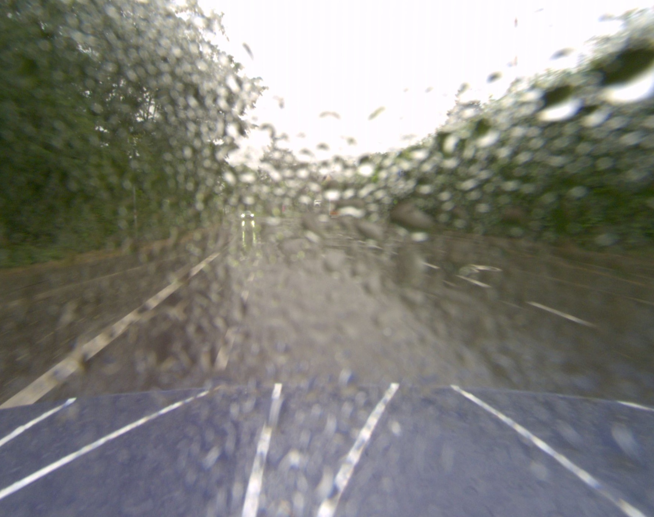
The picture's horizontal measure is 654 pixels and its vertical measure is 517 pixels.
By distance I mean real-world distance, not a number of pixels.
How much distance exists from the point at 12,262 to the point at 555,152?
543 inches

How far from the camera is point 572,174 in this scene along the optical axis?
9523 mm

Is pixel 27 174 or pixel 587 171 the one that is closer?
pixel 27 174

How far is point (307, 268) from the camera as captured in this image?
8941 mm

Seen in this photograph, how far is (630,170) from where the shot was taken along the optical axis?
8.08 metres

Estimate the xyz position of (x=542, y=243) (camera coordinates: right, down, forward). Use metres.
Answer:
(6.35, -0.55, 11.49)

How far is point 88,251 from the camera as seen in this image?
9.82m

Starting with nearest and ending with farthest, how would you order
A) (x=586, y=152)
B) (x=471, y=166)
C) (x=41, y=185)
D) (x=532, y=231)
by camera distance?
(x=41, y=185) → (x=586, y=152) → (x=532, y=231) → (x=471, y=166)

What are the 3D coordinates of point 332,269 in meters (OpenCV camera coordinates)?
(0.05, 0.26, 8.90)

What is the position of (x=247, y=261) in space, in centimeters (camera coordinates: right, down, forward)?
(-258, 7, 1074)

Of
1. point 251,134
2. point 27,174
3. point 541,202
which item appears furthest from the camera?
point 251,134

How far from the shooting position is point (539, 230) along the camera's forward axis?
1120 cm

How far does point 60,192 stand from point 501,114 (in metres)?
14.2

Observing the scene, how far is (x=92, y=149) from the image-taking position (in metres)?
9.00

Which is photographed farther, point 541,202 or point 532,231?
point 532,231

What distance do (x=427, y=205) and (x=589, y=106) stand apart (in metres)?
10.2

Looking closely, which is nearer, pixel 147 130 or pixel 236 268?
pixel 236 268

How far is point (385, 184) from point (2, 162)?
20.1 meters

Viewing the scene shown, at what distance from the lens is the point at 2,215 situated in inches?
280

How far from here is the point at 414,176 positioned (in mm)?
18507

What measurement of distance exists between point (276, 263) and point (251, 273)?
4.23 ft

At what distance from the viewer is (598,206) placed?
9.07 meters

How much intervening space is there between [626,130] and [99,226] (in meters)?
13.8
